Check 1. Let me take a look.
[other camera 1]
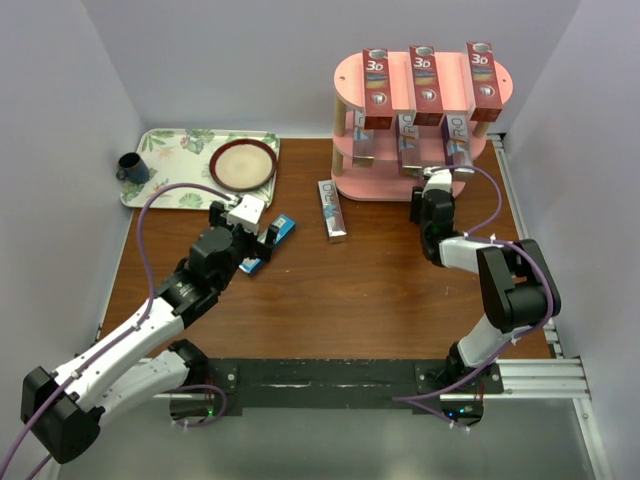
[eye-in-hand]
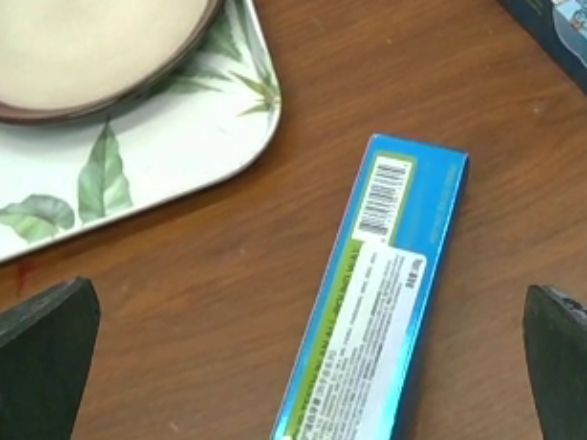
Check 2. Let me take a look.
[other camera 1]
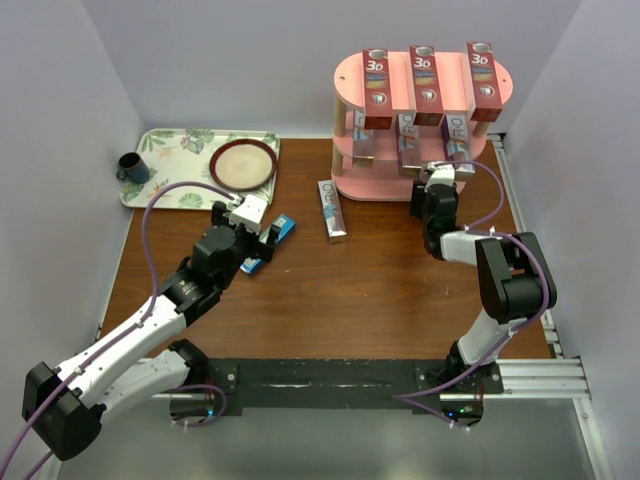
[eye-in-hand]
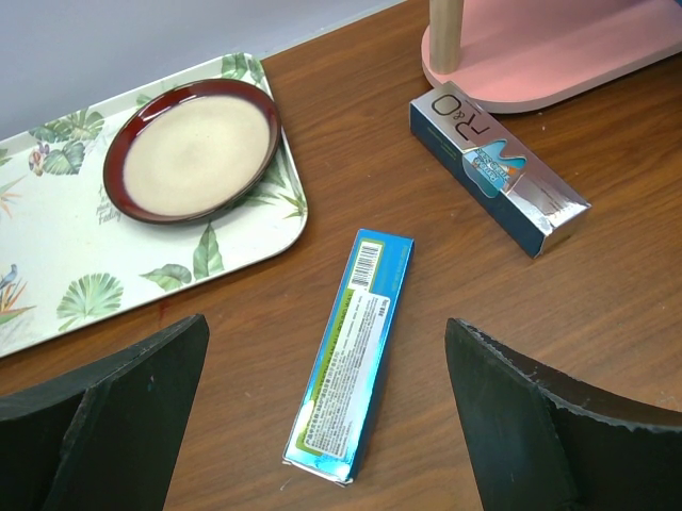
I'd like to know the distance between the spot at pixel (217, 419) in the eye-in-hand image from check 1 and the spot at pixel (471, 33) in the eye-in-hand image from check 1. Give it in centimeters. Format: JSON {"result_cm": 24.8}
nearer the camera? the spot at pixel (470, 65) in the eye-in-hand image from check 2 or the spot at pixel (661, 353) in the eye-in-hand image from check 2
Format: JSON {"result": "spot at pixel (661, 353) in the eye-in-hand image from check 2"}
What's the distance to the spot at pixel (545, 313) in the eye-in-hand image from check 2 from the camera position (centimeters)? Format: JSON {"result_cm": 33.4}
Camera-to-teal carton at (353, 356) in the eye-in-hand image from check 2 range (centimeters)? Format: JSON {"result_cm": 30.5}
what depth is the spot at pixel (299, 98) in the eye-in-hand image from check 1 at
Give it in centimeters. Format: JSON {"result_cm": 42.4}
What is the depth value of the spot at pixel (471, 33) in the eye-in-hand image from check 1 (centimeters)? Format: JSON {"result_cm": 41.4}
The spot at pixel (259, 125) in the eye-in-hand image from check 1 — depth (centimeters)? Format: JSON {"result_cm": 41.6}
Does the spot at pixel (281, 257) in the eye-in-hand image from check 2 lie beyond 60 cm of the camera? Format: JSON {"result": false}
